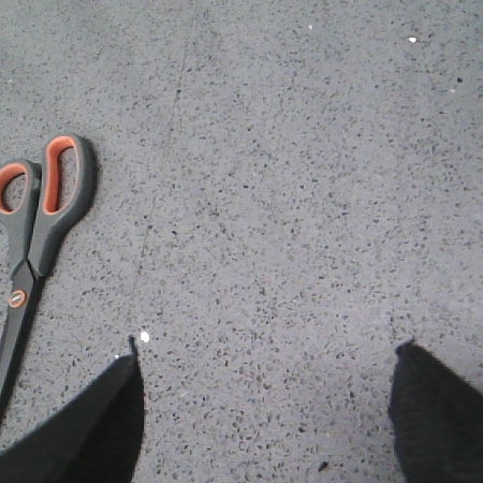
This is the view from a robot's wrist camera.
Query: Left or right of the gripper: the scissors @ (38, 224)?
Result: For the scissors @ (38, 224), it's left.
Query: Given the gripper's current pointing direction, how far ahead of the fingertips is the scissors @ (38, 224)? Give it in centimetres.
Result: 21.4cm ahead.
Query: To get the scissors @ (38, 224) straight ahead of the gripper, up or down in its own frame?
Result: The gripper should go down.
